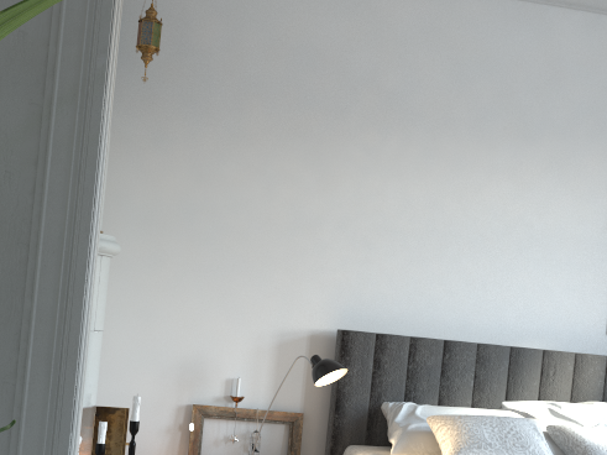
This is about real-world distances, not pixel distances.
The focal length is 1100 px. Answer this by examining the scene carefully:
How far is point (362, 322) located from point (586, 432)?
1.19 metres

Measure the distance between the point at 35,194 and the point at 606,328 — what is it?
14.9ft

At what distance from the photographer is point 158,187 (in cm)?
514

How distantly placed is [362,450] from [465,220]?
1.29 meters

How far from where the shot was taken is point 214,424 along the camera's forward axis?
5.12m

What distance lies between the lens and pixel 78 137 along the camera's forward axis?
140cm

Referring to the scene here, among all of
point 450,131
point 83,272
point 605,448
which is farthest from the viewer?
point 450,131

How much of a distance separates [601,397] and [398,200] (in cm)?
139

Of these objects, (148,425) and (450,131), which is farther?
(450,131)

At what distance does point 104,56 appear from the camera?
141 centimetres

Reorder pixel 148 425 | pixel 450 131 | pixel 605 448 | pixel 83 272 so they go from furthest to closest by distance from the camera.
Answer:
pixel 450 131 > pixel 148 425 > pixel 605 448 > pixel 83 272

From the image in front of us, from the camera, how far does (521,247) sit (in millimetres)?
5443

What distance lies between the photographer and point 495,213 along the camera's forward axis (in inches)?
214

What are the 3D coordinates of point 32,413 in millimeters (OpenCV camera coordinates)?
(-340, 234, 1369)

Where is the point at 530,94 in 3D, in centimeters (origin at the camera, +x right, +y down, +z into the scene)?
(113, -66, 550)

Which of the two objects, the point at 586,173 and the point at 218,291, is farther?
the point at 586,173

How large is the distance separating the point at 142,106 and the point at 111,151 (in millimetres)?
251

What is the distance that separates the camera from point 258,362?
17.0 feet

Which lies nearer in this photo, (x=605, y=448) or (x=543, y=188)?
(x=605, y=448)

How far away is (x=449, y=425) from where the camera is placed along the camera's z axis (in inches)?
180

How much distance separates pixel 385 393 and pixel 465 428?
651 mm

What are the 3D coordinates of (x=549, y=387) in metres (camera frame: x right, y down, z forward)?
(1.20, 0.78, 5.26)

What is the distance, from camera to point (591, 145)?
18.2ft
